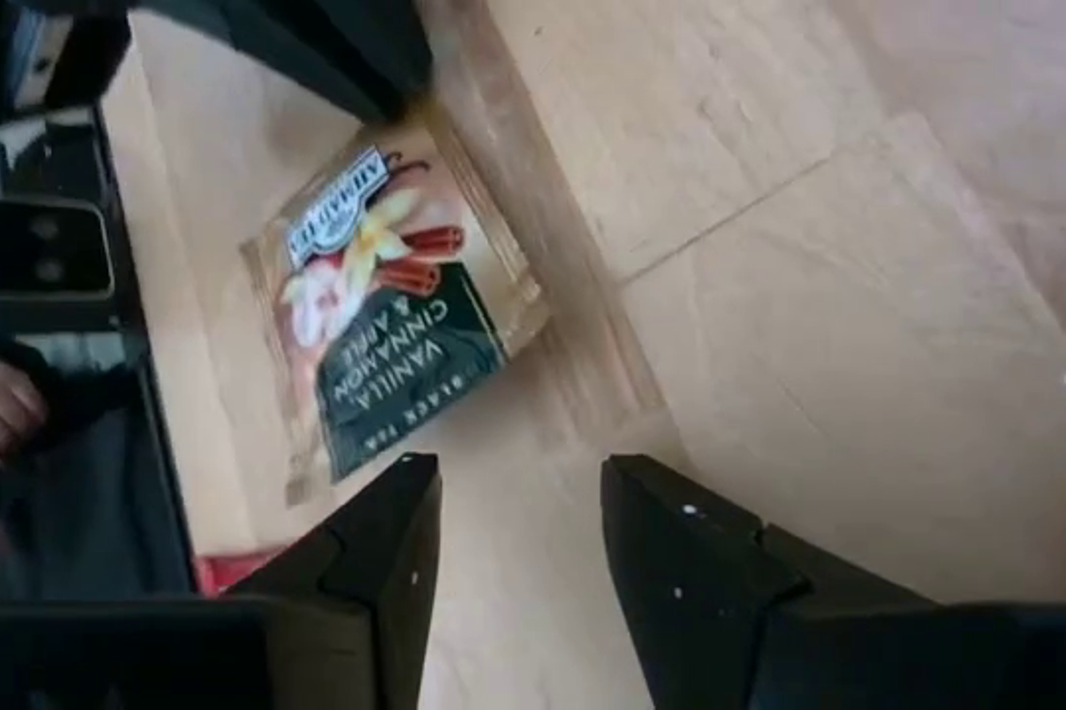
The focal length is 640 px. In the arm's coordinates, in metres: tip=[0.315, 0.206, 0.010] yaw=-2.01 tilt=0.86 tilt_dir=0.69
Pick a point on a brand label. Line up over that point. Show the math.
Brand label: pixel (322, 233)
Spot straight below the gripper: (554, 459)
Error right in the picture ≈ -0.066 m
Error up in the picture ≈ 0.047 m
Picture right, in the arm's axes = (cos(yaw), sin(yaw)) = (cos(-2.01), sin(-2.01)) = (-0.425, -0.905)
Picture up, in the arm's axes = (-sin(yaw), cos(yaw)) = (0.905, -0.425)
Move = error right * picture right + error up * picture up = -0.066 * (-0.425, -0.905) + 0.047 * (0.905, -0.425) = (0.071, 0.040) m
Goal = tip + move = (0.315, 0.206) + (0.071, 0.040) = (0.386, 0.246) m
Length of the move = sqrt(0.071^2 + 0.040^2) = 0.081 m
Lined up already (within 0.02 m)? 0.081 >= 0.02, so no
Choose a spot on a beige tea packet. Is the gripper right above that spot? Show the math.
Beige tea packet: pixel (397, 288)
Spot straight below the gripper: (554, 459)
Error right in the picture ≈ -0.037 m
Error up in the picture ≈ 0.032 m
Picture right, in the arm's axes = (cos(yaw), sin(yaw)) = (cos(-2.01), sin(-2.01)) = (-0.425, -0.905)
Picture up, in the arm's axes = (-sin(yaw), cos(yaw)) = (0.905, -0.425)
Move = error right * picture right + error up * picture up = -0.037 * (-0.425, -0.905) + 0.032 * (0.905, -0.425) = (0.045, 0.020) m
Goal = tip + move = (0.315, 0.206) + (0.045, 0.020) = (0.360, 0.226) m
Length of the move = sqrt(0.045^2 + 0.020^2) = 0.049 m
Lined up (within 0.02 m)? 0.049 >= 0.02, so no
